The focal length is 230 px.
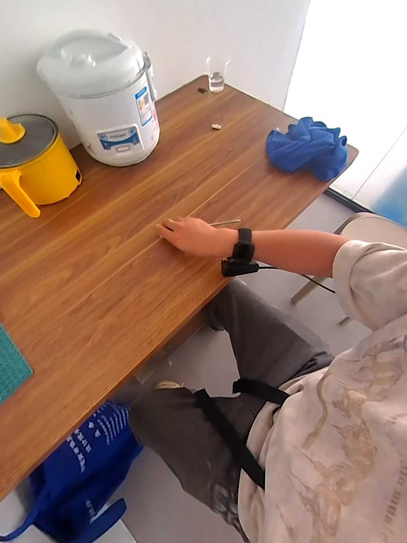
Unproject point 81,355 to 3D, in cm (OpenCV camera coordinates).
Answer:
(-22.2, 15.4, 41.5)

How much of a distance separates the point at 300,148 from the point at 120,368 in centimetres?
62.6

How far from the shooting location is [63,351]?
421 mm

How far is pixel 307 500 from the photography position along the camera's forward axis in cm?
23.7

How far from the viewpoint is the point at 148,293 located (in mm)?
461

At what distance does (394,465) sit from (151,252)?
46.1 cm

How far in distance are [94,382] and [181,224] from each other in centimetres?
32.3

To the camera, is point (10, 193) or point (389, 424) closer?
point (389, 424)

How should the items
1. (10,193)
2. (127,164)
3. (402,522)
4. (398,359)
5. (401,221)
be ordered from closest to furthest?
1. (402,522)
2. (398,359)
3. (10,193)
4. (127,164)
5. (401,221)

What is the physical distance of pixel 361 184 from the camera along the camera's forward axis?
1.314m

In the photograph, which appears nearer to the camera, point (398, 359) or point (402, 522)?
point (402, 522)

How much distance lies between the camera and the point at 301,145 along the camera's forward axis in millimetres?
553

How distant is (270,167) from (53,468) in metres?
1.012

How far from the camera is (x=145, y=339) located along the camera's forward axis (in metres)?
0.423

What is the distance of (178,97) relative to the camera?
0.761m

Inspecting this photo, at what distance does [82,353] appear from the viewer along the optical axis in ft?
1.369

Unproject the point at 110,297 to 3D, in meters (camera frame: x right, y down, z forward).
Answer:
(-0.188, 0.052, 0.458)

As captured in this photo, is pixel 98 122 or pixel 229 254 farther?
pixel 98 122

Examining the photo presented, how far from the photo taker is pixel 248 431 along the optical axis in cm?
46.8

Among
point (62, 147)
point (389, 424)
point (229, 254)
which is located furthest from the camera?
point (62, 147)

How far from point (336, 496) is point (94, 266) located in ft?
1.665

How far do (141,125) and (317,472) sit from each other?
699 millimetres

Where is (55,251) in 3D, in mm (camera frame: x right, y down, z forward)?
(-326, -43, 501)
